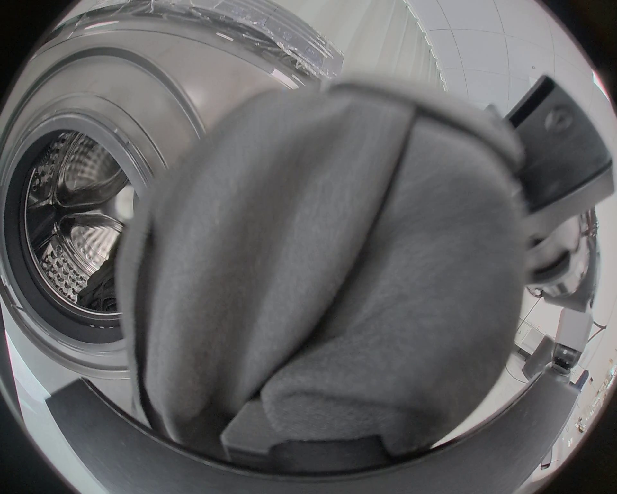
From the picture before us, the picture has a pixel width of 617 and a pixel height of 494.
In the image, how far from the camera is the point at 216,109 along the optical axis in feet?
0.40

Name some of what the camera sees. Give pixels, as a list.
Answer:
- dark garment (321, 270)

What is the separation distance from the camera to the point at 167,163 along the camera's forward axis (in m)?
0.12
